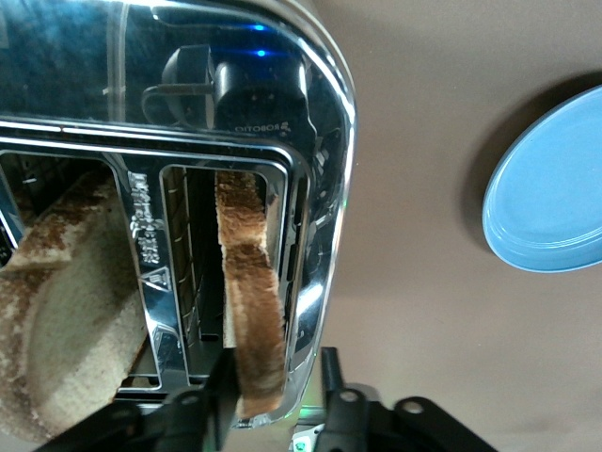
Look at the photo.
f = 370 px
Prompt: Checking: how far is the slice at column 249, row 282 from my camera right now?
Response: It's roughly 11.7 cm from the lens.

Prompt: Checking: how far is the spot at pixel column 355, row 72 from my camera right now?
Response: It's roughly 27.8 cm from the lens.

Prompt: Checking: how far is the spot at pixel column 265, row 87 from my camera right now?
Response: It's roughly 10.7 cm from the lens.

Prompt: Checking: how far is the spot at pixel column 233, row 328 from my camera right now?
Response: It's roughly 11.5 cm from the lens.

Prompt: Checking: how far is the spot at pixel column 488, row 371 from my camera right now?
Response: It's roughly 53.4 cm from the lens.

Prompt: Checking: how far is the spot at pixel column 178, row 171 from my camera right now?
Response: It's roughly 13.8 cm from the lens.

